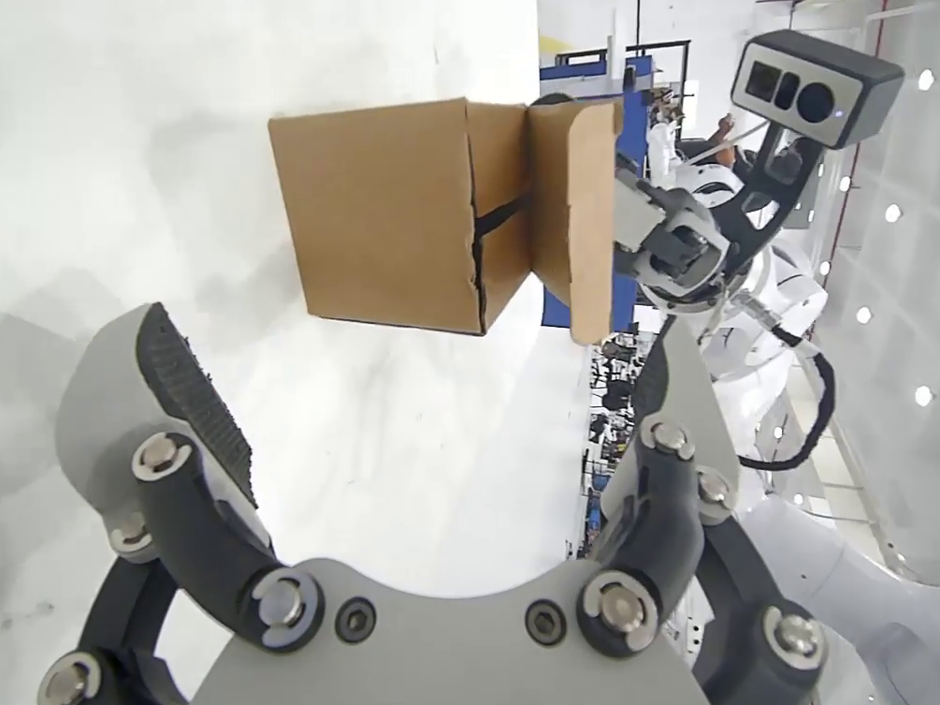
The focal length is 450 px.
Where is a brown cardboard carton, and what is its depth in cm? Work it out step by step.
Position in the image: (421, 216)
Opposite edges: (435, 328), (444, 101)
Size in the image = √((444 - 435)² + (328 - 101)²) = 227 px
Real size ≈ 8.0 cm
Distance from the camera = focal length · real size / size in the image = 450 · 8.0 / 227 = 15.9 cm
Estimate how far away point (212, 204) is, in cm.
14.7
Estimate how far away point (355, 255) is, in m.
0.175
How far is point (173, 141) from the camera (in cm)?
13.2
